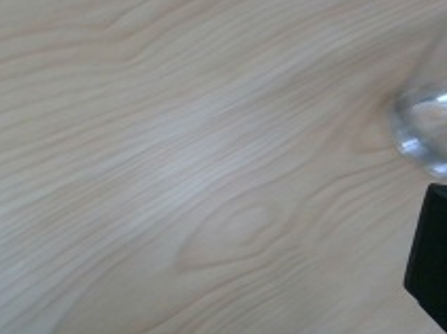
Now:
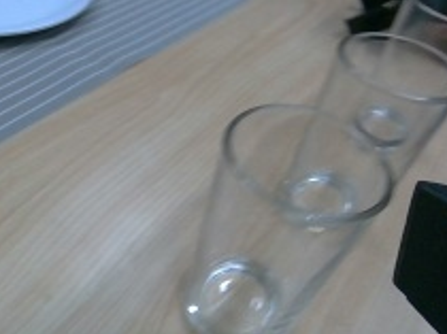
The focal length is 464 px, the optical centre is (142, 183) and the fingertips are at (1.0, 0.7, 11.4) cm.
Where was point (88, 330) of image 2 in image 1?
[277, 115]
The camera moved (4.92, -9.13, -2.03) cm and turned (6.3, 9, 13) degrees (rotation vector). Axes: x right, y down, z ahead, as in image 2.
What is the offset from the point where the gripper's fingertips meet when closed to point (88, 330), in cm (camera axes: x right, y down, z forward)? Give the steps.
Match in image 1: (277, 115)
Lens distortion: small
Corrected for the turn = (277, 115) rotated by (-6.3, -9, -13) degrees = (188, 148)
Disparity in y = 148 - 330 = -182 px
Pixels from centre = 148 - 183 = -35 px
Depth = (focal length · move down - pixels from centre · move ahead) / disparity = (464 · (-9.13) - (-35) · (-2.03)) / (-182) = (-4236.32 - 71.05) / (-182) = -4307.37 / (-182) = 23.7 cm
Right of the camera = (x - centre x) · depth / focal length = (88 - 142) · 23.7 / 464 = -2.8 cm
Down from the camera = (y - centre y) · depth / focal length = (330 - 183) · 23.7 / 464 = 7.5 cm
From the fingertips = (right, down, depth) - fingertips = (-2.8, 7.5, 23.7) - (1.0, 0.7, 11.4) = (-3.8, 6.8, 12.3) cm
If I closed now, would that point be between the fingertips? no
